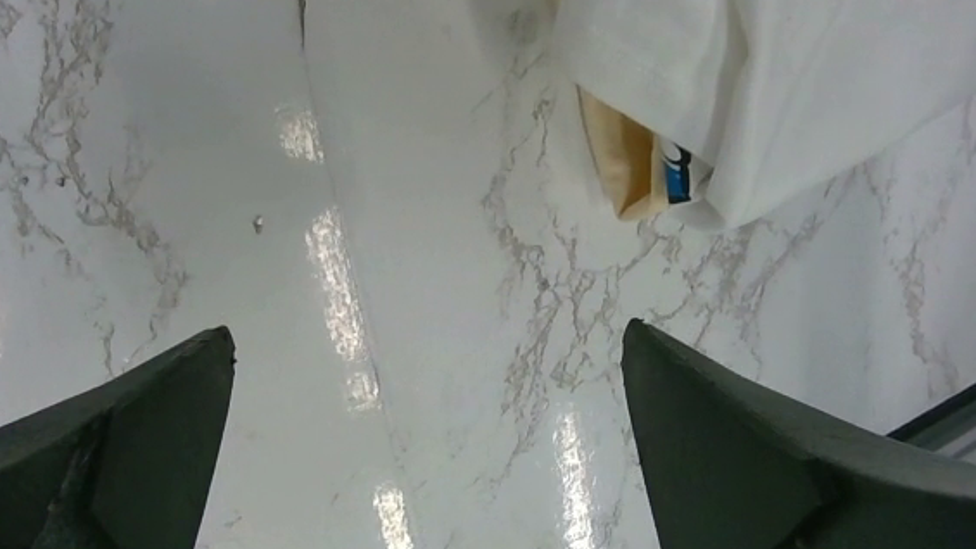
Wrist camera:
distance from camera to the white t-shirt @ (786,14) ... 17.8 cm.
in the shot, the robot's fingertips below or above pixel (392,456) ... Above.
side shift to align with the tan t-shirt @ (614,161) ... 7.4 cm to the right.
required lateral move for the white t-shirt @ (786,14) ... Right.
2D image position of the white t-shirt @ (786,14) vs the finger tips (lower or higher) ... Higher.
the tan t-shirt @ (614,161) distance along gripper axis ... 12.0 cm.
